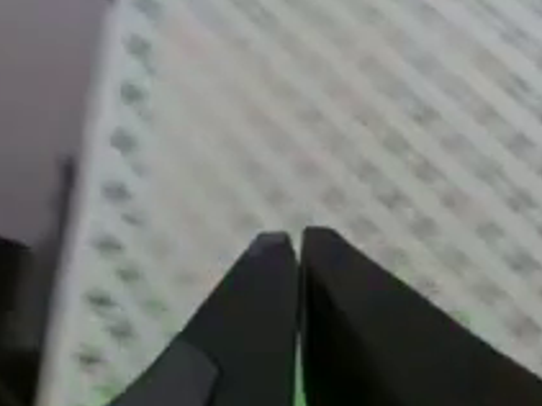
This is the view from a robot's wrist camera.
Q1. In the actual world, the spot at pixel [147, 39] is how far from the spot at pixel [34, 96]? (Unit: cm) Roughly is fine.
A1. They're about 108 centimetres apart.

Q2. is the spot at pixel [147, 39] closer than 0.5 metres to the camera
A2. Yes

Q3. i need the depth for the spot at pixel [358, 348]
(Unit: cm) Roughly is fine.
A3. Close to 8 centimetres.

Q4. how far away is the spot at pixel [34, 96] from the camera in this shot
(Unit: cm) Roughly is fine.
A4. Roughly 128 centimetres.

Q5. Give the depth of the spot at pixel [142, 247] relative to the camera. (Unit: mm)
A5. 236 millimetres, roughly.

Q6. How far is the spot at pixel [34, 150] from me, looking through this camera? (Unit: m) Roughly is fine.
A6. 1.25 metres from the camera.

